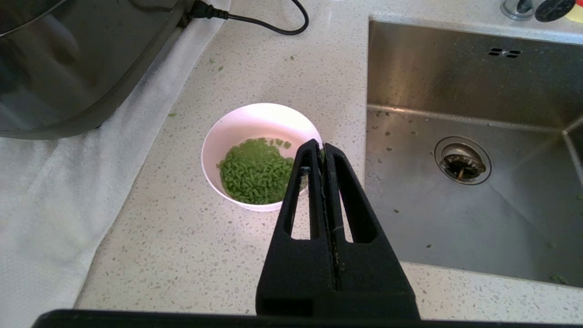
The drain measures 10.5 cm across.
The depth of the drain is 55.0 cm.
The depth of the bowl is 30.8 cm.
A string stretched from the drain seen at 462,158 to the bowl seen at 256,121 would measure 43.4 cm.
